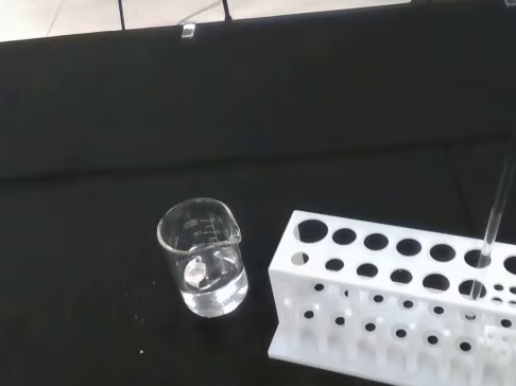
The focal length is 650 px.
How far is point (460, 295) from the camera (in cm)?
51.2
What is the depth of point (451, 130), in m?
0.793
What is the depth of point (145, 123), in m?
0.848
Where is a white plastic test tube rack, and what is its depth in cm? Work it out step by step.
Pixel: (376, 304)
Edge pixels: (394, 384), (422, 231)
Span in the image = √((422 - 394)² + (384 - 231)²) = 156 px
Real span ≈ 13.3 cm
Distance from the camera = focal length · real span / span in the image = 650 · 13.3 / 156 = 55.4 cm
